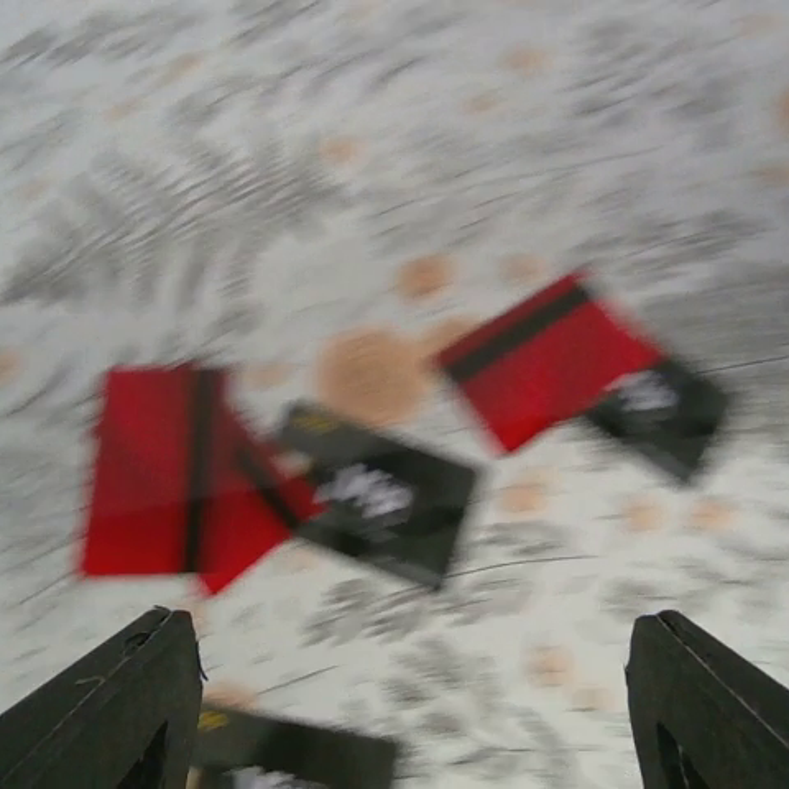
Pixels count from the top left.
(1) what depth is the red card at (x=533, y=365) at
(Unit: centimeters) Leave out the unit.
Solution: 30.4
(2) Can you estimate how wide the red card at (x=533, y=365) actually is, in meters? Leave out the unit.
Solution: 0.054
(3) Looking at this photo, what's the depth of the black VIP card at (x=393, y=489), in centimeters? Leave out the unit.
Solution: 28.0
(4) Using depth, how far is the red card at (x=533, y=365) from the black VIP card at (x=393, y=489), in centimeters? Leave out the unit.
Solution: 8.1
